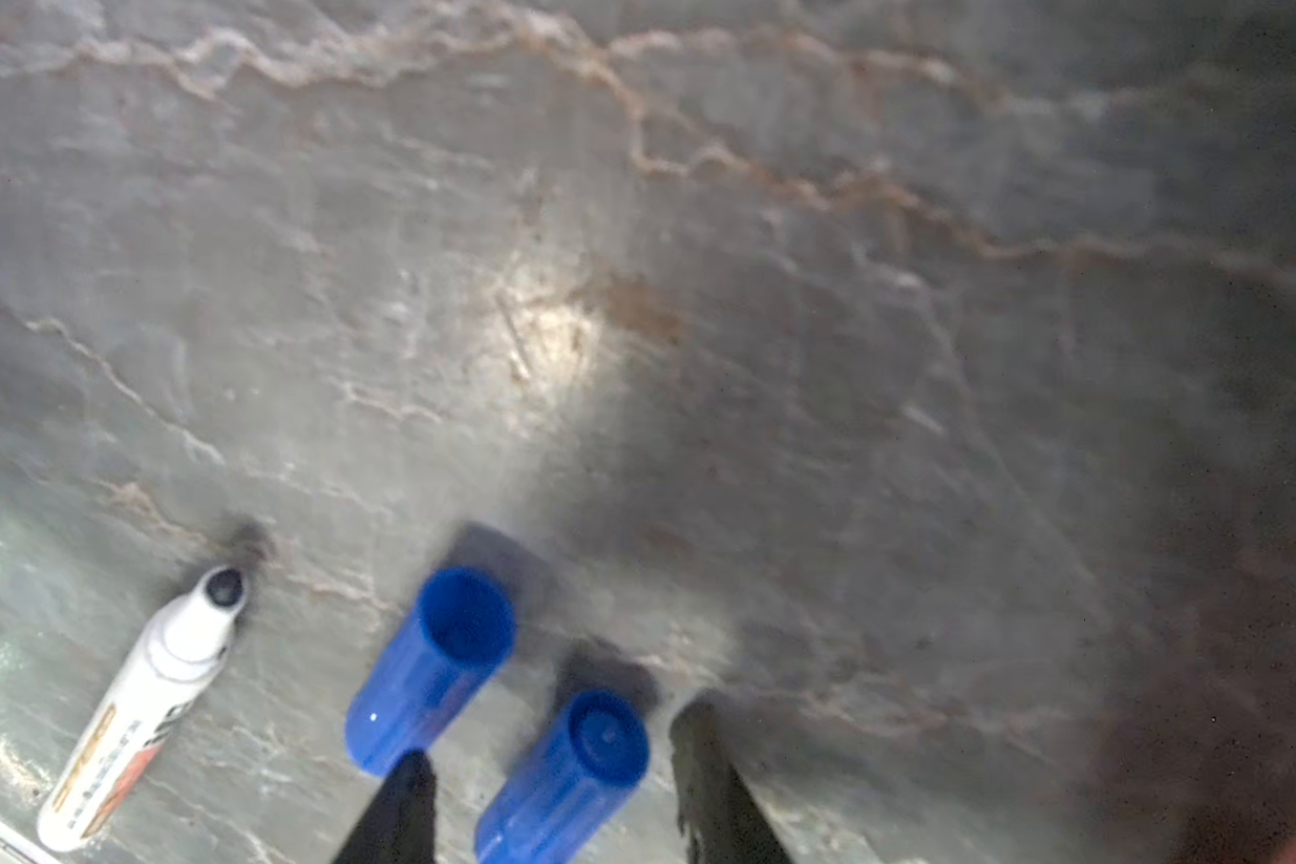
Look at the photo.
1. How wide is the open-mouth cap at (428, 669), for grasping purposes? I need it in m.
roughly 0.013 m
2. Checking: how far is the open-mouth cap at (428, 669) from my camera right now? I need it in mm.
roughly 91 mm
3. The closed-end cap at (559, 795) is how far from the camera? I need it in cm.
roughly 9.4 cm
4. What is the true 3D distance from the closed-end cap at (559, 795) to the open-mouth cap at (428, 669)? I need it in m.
roughly 0.024 m
